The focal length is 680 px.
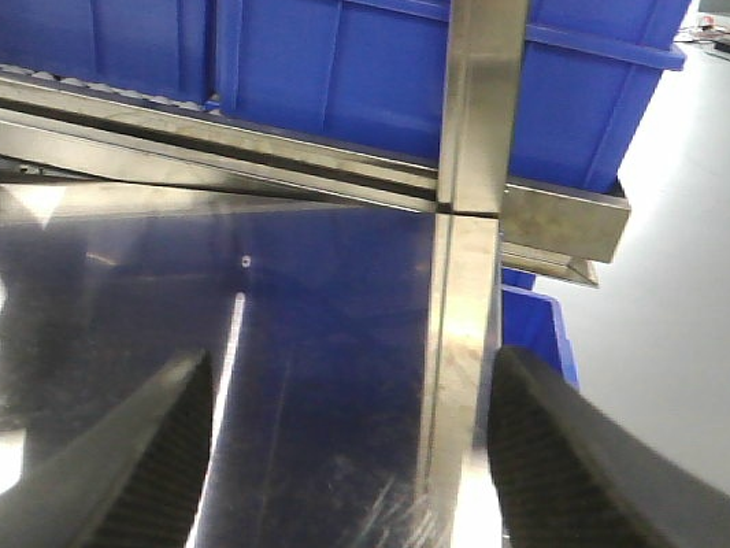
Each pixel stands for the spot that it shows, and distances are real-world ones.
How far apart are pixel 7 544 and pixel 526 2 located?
56.7cm

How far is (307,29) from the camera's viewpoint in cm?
68.1

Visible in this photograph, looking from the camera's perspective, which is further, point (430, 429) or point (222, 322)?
point (222, 322)

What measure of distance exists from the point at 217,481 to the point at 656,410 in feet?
4.02

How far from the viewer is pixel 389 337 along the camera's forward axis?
505 mm

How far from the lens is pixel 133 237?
0.61 metres

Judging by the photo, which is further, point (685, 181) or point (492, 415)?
point (685, 181)

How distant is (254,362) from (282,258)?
0.447 feet

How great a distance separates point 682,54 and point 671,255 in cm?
133.1

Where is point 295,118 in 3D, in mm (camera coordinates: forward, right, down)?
(741, -77, -172)

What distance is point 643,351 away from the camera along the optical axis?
1.52m

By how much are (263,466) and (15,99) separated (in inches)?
21.43

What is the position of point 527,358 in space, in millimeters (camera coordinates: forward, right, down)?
(121, 28, 15)

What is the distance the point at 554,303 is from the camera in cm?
123.6

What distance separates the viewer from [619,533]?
2.94 inches

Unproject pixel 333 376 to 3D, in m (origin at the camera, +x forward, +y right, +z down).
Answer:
(0.471, -0.021, 0.070)

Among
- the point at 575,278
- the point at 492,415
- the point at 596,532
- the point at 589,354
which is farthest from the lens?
the point at 589,354

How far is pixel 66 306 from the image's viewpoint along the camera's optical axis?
0.53m

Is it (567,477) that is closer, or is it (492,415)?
(567,477)

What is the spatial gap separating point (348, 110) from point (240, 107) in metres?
0.12

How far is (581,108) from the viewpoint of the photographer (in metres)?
0.69

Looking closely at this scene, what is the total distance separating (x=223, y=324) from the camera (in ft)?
1.69

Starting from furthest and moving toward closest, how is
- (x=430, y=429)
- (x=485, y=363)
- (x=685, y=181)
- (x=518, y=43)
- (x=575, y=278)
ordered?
(x=685, y=181), (x=575, y=278), (x=518, y=43), (x=485, y=363), (x=430, y=429)
